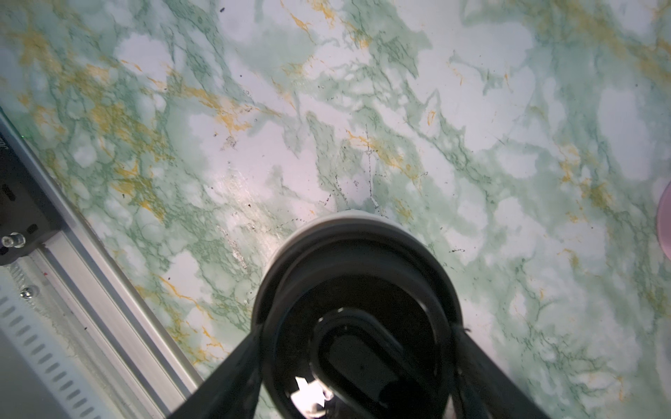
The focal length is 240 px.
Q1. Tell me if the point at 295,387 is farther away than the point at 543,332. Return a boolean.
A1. False

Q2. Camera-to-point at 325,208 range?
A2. Around 0.218 m.

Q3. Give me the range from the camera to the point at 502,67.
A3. Estimated at 0.206 m.

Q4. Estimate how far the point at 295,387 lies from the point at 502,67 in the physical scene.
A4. Roughly 0.264 m in a straight line.

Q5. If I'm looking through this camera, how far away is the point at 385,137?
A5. The point at 385,137 sits about 0.212 m away.

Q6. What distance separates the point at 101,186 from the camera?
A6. Somewhere near 0.213 m.

